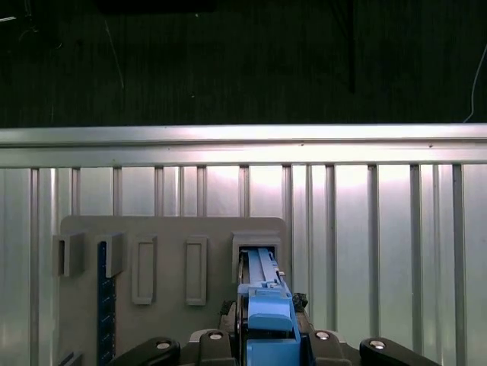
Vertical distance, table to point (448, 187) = 0.0 cm.
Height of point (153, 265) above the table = 1.6 cm.
